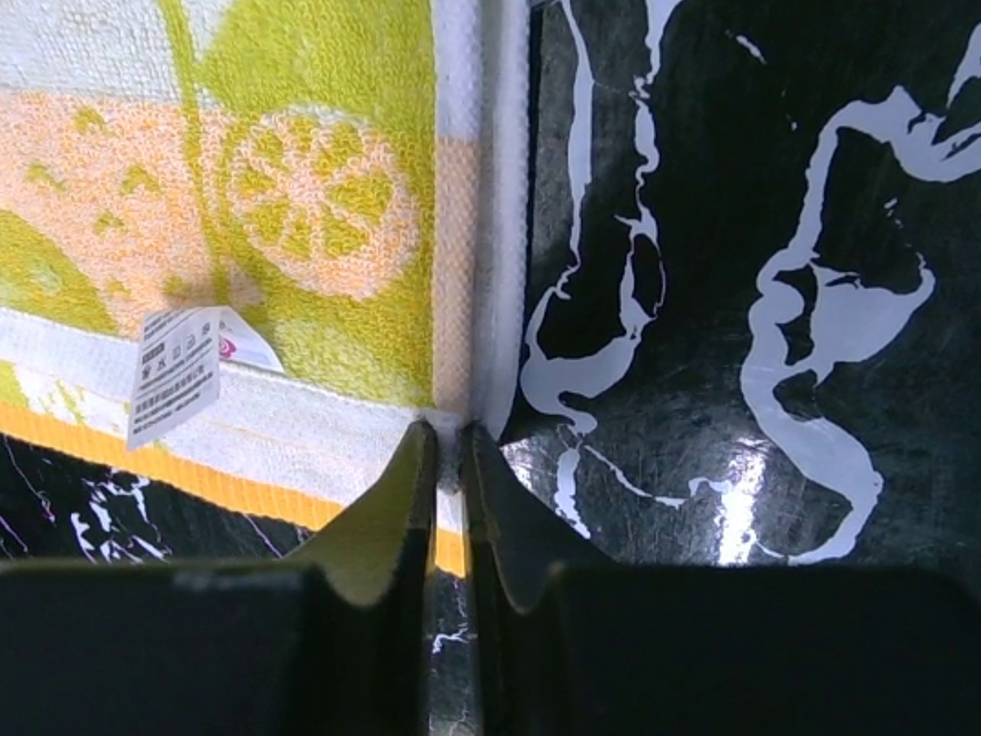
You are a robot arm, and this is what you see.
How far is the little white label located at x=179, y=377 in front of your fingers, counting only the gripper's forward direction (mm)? Around 6mm to go.
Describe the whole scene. A dark two-fingered gripper is pinching the edge of a colourful towel with green, orange and white patterns, including a citrus slice. The towel lies on a glossy black surface with white, marble-like veins. A printed white tag sticks out near the towel's lower edge.
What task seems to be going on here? Folding or moving a towel
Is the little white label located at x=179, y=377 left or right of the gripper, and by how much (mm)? 53mm to the left to line up with the little white label located at x=179, y=377.
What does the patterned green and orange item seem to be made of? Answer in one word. Terrycloth
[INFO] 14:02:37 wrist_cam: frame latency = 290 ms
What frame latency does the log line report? 290 ms
